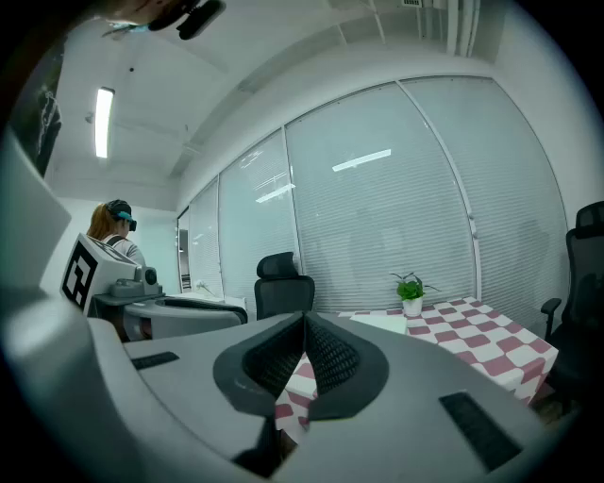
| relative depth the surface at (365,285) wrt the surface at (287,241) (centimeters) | -26.2 |
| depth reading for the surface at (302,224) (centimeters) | 103.3 |
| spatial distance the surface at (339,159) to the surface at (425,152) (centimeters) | 57.9 |
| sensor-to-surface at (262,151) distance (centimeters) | 129.5 |
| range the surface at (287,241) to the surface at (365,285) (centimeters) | 62.7 |
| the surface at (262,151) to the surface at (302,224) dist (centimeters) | 93.0 |
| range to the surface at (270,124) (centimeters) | 128.6 |
